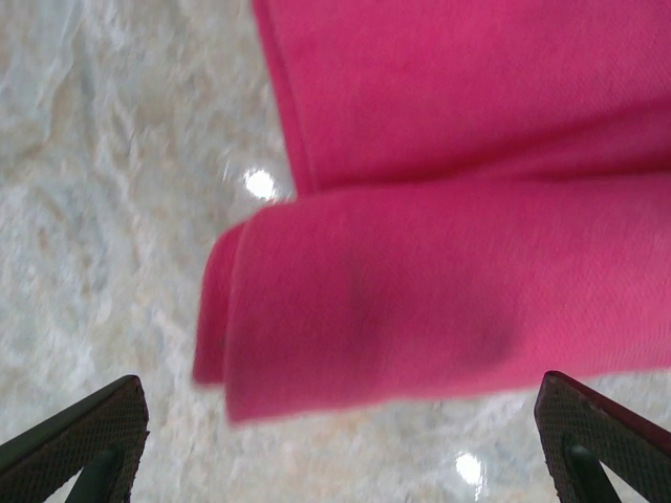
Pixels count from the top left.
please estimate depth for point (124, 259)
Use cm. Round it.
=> 21 centimetres
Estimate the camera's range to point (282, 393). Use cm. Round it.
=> 15 centimetres
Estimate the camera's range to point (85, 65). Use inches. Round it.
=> 7 inches
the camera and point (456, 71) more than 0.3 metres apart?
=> No
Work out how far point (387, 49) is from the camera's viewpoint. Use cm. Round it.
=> 16 centimetres
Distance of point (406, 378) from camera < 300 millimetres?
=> Yes
